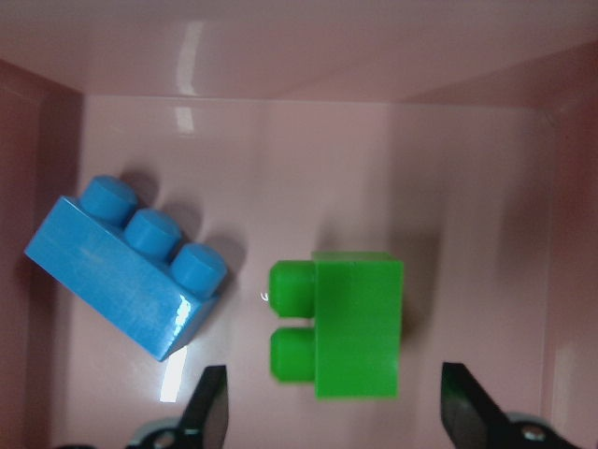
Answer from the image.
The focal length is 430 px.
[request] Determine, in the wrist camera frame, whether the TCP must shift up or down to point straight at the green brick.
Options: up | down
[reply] up
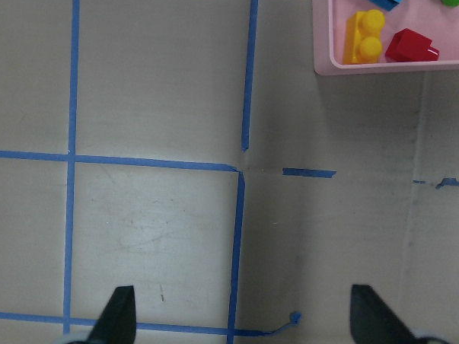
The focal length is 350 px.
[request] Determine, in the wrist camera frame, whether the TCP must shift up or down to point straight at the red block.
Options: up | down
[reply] up
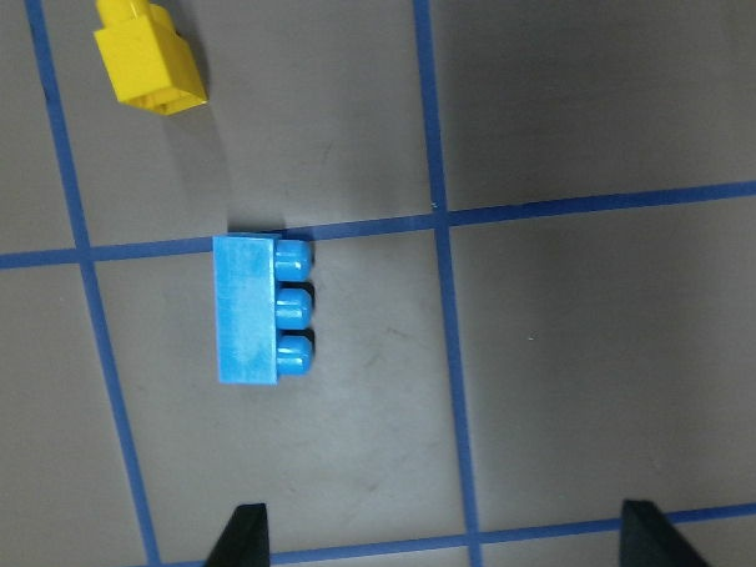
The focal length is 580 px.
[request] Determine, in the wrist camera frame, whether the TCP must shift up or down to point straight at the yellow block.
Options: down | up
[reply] up
